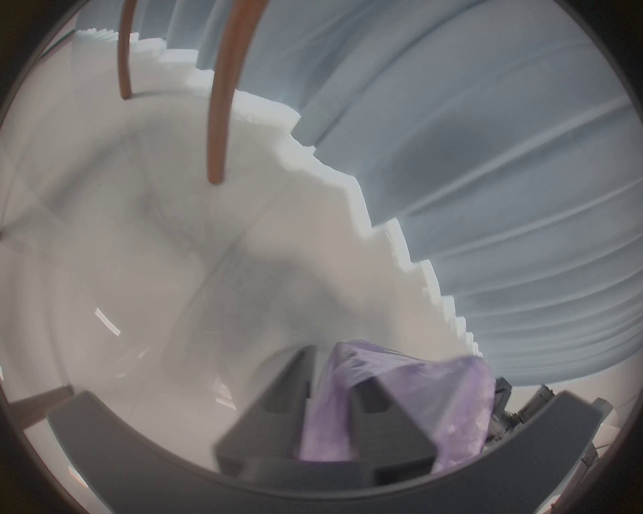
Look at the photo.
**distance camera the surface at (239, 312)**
228 mm.

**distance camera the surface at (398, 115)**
238 mm.

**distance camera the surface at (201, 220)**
225 mm.

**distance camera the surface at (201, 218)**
225 mm.

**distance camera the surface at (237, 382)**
198 mm.

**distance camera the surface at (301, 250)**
311 mm.

